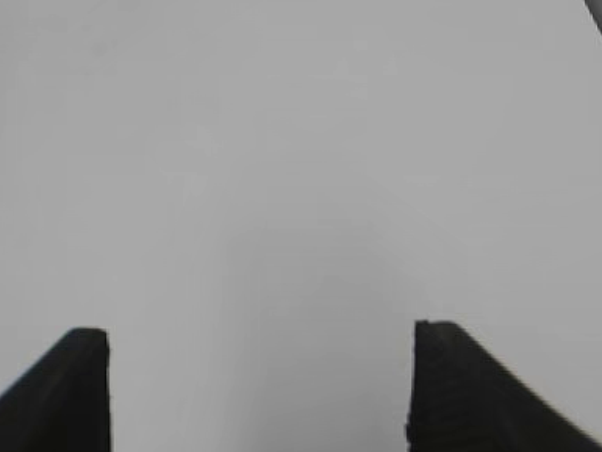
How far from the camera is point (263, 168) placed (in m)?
0.449

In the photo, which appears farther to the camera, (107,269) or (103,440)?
(107,269)

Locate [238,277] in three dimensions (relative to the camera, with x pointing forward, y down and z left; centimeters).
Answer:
(40.5, 2.7, 3.3)

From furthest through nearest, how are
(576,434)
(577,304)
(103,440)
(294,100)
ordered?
(294,100)
(577,304)
(103,440)
(576,434)

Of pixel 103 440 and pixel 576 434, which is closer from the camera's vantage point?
pixel 576 434

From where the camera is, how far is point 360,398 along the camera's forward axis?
1.218ft

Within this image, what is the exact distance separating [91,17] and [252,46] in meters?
0.112

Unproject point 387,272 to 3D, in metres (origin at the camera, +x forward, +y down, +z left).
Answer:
(0.413, 0.025, -0.046)

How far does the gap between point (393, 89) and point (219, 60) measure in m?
0.114

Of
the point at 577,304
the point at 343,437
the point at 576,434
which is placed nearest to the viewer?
the point at 576,434

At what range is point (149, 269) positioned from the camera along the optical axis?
404 millimetres

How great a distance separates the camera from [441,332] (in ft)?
0.375

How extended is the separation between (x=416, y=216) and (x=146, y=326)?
0.531 ft

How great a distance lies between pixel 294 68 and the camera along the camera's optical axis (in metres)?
0.499

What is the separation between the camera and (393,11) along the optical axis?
0.536 m

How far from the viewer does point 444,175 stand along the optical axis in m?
0.454

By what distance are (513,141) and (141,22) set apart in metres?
0.255

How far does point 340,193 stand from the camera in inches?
17.41

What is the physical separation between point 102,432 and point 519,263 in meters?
0.343

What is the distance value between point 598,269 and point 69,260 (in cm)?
28.4

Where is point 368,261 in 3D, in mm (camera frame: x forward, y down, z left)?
(416, 19, -36)

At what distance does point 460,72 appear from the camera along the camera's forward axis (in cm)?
50.5

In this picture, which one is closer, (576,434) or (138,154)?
(576,434)
